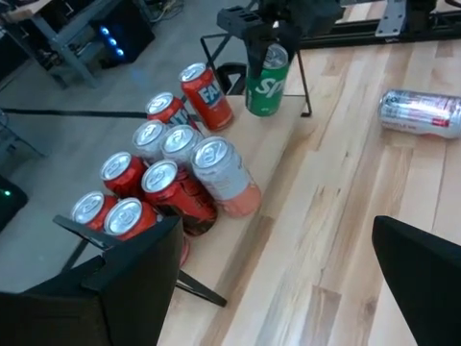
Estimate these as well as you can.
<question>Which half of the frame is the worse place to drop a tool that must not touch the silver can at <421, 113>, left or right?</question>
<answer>right</answer>
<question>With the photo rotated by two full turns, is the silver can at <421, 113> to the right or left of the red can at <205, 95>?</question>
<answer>right</answer>
